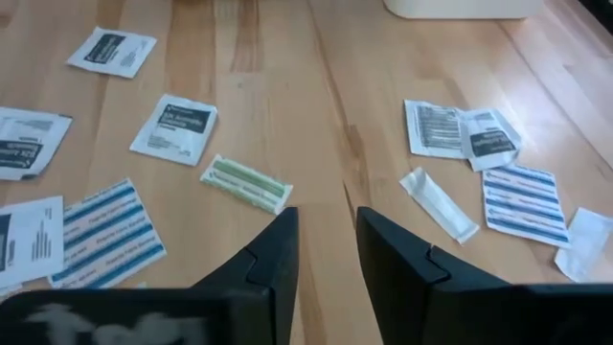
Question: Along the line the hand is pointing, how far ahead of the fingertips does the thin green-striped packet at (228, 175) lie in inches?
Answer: about 4.3 inches

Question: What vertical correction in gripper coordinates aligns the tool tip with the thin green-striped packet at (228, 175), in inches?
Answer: 1.0 inches down

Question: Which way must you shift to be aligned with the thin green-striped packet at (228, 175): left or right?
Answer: left

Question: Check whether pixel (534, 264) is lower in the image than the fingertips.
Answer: yes

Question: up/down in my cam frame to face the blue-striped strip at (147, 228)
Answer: down

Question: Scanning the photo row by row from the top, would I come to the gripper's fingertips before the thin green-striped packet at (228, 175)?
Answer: no

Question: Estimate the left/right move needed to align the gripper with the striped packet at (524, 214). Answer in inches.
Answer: 5.9 inches right

